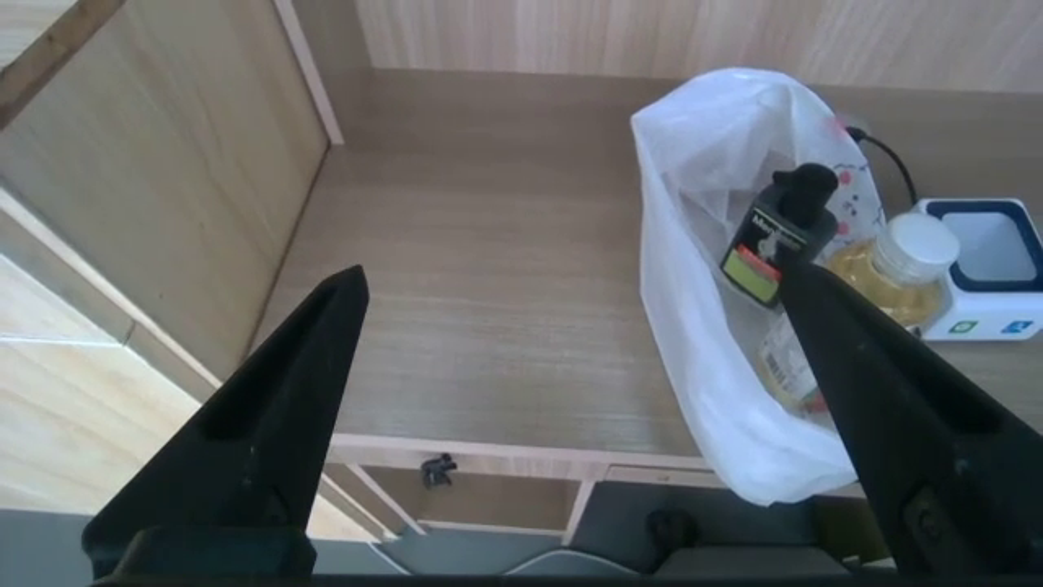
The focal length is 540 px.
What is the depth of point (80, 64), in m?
0.279
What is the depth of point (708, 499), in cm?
106.2
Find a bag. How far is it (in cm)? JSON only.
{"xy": [740, 124], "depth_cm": 48.6}
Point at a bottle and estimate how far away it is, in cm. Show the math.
Location: (787, 229)
Edge pixels: (751, 204), (816, 253)
Size in pixels = sqrt((816 - 751)^2 + (253 - 204)^2) = 81 px
Real size ≈ 6.1 cm
Distance from the camera = focal length * real size / size in pixels = 540 * 6.1 / 81 = 40.7 cm
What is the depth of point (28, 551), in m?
1.009
